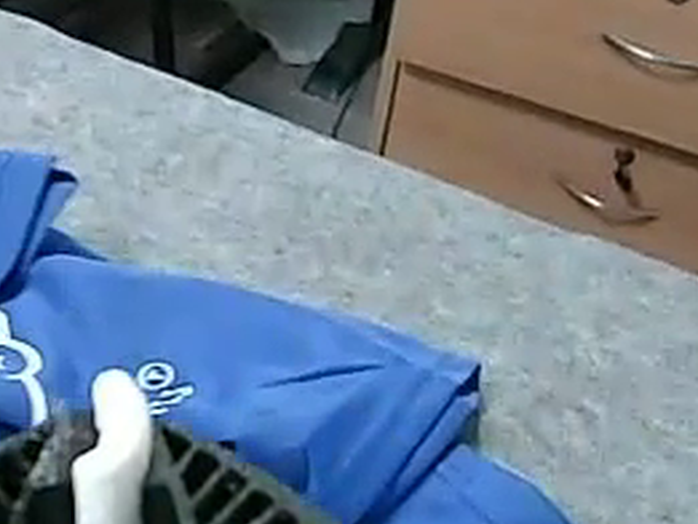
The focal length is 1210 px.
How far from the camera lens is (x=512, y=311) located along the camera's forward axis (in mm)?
496

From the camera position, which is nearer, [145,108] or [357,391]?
[357,391]

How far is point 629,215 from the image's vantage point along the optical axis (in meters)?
1.321

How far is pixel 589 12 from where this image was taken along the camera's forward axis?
120.0cm

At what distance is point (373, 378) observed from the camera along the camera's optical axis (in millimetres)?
429

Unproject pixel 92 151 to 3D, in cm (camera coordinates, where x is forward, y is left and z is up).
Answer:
(55.4, 11.8, 5.2)

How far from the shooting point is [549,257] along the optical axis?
52.1 cm

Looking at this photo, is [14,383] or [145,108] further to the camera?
[145,108]

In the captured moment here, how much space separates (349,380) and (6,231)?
0.498 ft

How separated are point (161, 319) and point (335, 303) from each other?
0.246ft

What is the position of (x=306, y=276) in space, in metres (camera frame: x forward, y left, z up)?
(0.504, 0.018, -0.006)

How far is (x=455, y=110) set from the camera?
1346 mm

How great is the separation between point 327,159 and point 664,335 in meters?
0.165

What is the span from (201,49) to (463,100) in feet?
1.836

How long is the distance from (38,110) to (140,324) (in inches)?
6.57

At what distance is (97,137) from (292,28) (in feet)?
4.255

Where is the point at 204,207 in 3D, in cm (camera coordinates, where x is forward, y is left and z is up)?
(53.1, 6.3, 2.4)

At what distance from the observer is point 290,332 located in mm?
452

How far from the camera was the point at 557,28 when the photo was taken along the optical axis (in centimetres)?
122.5

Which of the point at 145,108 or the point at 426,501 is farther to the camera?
the point at 145,108

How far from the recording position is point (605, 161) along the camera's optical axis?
4.254 feet
